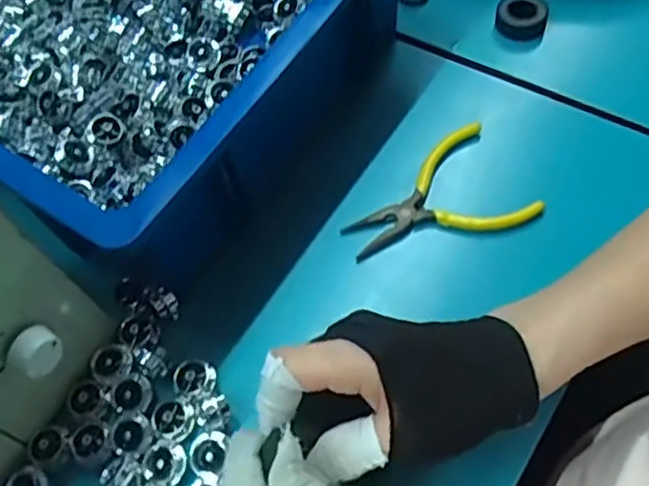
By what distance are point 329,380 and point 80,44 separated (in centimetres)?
34.3

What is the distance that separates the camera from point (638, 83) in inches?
22.32

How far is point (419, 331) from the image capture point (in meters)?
0.329

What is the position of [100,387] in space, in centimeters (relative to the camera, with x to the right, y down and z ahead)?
(-13.3, 8.5, 40.0)

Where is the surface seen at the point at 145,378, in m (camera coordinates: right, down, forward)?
(-0.106, 0.081, 0.401)

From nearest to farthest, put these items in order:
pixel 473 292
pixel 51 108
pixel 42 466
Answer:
pixel 42 466 < pixel 473 292 < pixel 51 108

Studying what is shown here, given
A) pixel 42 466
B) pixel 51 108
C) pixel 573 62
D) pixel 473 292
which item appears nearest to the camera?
pixel 42 466

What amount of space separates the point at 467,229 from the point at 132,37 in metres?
0.287

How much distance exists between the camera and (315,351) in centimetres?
30.6

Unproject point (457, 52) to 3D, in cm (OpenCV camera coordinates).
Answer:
(10.2, -14.6, 51.9)

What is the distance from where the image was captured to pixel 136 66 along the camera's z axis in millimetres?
480

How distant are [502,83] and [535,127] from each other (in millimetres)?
44

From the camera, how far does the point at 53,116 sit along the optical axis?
1.520 ft

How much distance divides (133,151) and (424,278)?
0.686 feet

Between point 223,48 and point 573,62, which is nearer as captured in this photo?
point 223,48

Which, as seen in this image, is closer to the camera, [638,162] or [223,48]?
[638,162]

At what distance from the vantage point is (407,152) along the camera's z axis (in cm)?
48.0

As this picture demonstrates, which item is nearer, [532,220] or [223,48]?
[532,220]

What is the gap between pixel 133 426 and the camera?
38.6 cm

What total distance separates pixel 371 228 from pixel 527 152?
0.125 m

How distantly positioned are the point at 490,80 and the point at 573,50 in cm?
11.7

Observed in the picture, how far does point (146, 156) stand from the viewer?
44.9cm

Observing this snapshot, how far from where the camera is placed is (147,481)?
14.61 inches
